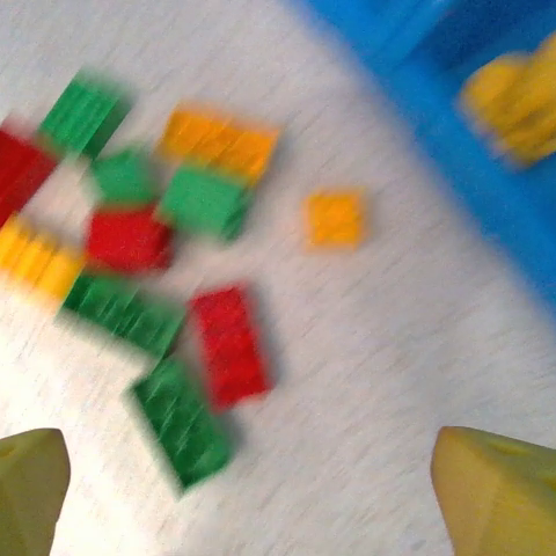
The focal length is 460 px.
Query: To reach the square yellow brick near (337, 211), does the green brick near (192, 440) need to go left or right, judging by the image? Return JSON.
Result: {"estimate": "right"}
Query: Which horizontal direction in the frame leads the yellow-orange brick near (203, 136) to the square yellow brick near (337, 211)? Return JSON.
Result: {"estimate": "right"}
Query: If the gripper were moved 30 cm forward, would its fingertips pass beyond the square yellow brick near (337, 211)? Return JSON.
Result: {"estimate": true}
Query: Using the green brick near (192, 440) as the anchor, which vertical direction in the image is the yellow-orange brick near (203, 136)? Answer up or down. Return JSON.
Result: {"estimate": "up"}
Query: quick one: in the image, would the green brick near (192, 440) go down or up to get to the square yellow brick near (337, 211)? Return JSON.
Result: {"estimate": "up"}
